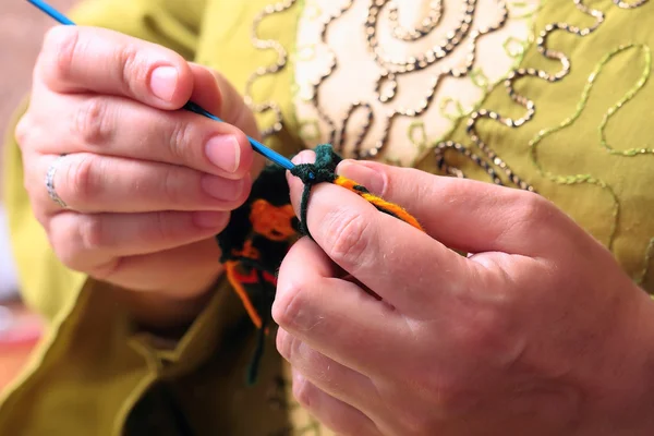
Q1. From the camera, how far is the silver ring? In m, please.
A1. about 0.319 m

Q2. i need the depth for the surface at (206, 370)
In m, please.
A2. about 0.414 m

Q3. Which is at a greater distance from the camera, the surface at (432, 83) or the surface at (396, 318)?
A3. the surface at (432, 83)

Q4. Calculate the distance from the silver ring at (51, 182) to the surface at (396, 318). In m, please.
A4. about 0.138 m

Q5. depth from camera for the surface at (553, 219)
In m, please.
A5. about 0.272 m

